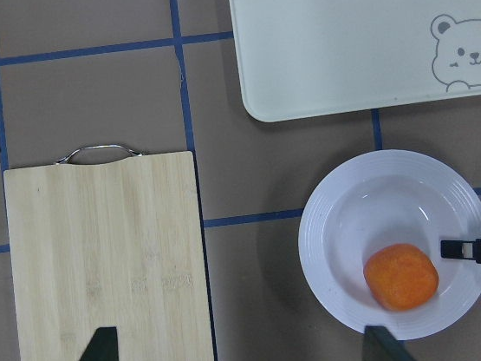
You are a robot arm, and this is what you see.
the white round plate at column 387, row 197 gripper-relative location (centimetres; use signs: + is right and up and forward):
(21.0, 1.3, 34.3)
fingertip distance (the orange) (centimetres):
36.2
